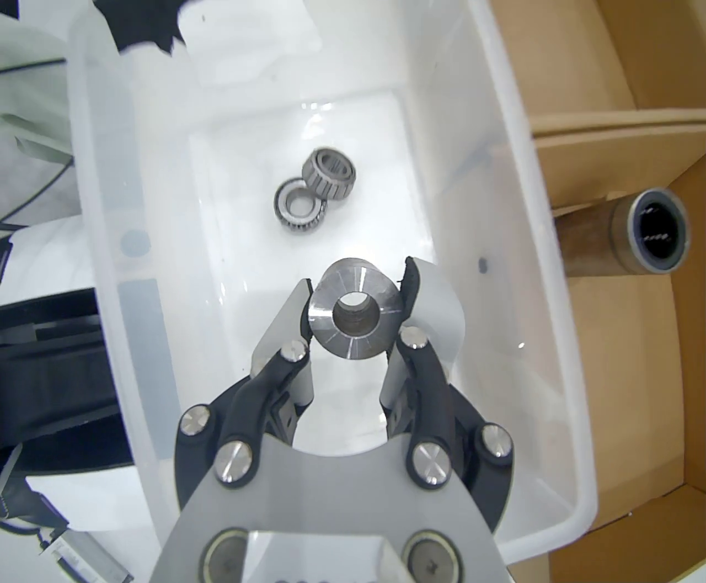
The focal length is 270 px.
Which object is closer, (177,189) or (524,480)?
(524,480)

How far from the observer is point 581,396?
110 mm

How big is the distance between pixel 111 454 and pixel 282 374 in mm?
581

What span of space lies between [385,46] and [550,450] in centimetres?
25.4

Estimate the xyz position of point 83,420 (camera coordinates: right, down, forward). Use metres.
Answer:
(-0.470, 0.249, 0.435)

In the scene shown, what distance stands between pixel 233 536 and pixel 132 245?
0.129 metres

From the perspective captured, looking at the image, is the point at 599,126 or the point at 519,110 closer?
the point at 519,110

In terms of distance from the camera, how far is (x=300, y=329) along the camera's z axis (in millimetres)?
99

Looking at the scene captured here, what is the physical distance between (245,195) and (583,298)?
282 mm

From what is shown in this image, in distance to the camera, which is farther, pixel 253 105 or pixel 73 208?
pixel 73 208

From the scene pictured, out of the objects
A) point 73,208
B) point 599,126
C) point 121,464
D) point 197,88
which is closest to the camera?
point 599,126

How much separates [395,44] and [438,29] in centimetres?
3.4

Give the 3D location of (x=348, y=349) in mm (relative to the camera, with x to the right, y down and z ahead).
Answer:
(1, 28, 107)

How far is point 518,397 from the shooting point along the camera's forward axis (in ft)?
0.474

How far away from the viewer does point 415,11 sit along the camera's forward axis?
0.141 meters

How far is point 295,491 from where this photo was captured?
0.053 metres

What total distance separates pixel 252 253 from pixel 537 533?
0.762 feet

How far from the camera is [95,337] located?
1.536ft

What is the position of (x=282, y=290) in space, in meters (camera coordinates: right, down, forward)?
(-0.049, 0.007, 0.200)

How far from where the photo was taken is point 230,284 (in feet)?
0.651

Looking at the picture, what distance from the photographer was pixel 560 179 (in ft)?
0.543

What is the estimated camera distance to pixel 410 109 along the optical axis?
200 millimetres

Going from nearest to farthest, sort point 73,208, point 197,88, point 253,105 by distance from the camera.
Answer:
point 197,88
point 253,105
point 73,208
